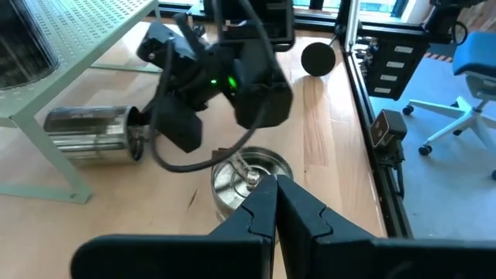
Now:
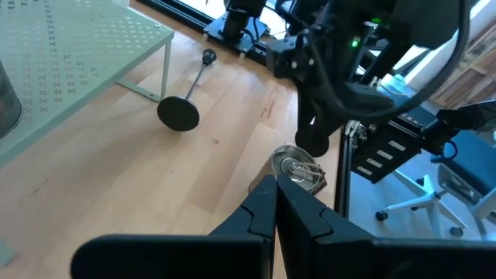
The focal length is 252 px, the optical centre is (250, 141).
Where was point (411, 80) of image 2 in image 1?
[409, 17]
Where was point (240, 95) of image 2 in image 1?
hidden
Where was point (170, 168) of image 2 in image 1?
hidden
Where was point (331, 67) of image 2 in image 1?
out of view
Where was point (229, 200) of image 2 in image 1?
hidden
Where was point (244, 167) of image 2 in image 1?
hidden
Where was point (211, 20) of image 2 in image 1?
[190, 6]
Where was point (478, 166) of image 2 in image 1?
out of view
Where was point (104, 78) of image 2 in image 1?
[111, 30]
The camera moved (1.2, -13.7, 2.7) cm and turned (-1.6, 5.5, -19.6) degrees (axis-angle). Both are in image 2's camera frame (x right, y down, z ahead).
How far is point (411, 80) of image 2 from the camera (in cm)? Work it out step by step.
Match in image 1: (409, 17)
Lens distortion: small
Corrected for the turn = (409, 17) rotated by (1.6, -5.5, 19.6) degrees = (410, 70)
Disparity in y = 70 - 80 = -10 px
Pixels from centre = 70 - 141 = -71 px
Depth = (focal length * move down - pixels from centre * move ahead) / disparity = (252 * (-13.7) - (-71) * 2.7) / (-10) = (-3452.4 - (-191.7)) / (-10) = -3260.7 / (-10) = 326.1 cm
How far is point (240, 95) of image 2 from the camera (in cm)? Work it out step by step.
Match in image 1: hidden, so can't triangulate
Depth ~ 55.8 cm
